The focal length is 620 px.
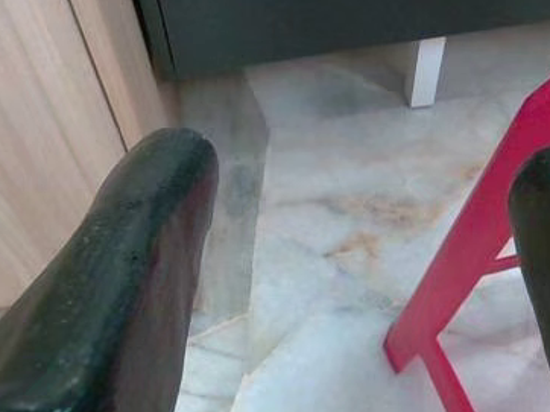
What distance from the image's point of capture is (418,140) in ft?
3.006

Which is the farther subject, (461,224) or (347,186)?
(347,186)

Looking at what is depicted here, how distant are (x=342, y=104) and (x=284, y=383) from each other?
17.69 inches

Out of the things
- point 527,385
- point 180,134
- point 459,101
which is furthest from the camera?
point 459,101

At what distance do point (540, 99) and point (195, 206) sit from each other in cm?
34.4

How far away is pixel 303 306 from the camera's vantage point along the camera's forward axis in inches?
30.52

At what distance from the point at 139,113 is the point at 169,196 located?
45.3 cm

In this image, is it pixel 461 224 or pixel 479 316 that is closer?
pixel 461 224

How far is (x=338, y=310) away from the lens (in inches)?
30.25

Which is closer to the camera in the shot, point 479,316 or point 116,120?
point 116,120

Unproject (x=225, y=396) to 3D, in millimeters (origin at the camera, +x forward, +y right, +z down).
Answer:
(717, -54, 210)

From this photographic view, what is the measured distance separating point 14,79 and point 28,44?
0.110 ft

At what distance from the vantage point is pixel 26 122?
1.555 ft

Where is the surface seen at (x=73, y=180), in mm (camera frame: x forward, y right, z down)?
(537, -170, -23)

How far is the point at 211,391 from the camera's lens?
72.1cm

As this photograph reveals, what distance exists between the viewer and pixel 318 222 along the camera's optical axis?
0.846m

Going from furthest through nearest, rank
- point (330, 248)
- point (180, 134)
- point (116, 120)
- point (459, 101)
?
1. point (459, 101)
2. point (330, 248)
3. point (116, 120)
4. point (180, 134)

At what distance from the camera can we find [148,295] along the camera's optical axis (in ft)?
0.224

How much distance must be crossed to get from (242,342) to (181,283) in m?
0.682

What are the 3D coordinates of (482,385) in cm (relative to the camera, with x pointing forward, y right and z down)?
(70.0, 23.3, 20.0)

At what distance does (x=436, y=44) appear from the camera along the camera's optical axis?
33.08 inches

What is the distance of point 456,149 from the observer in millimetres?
901

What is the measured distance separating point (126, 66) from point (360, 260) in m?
0.431
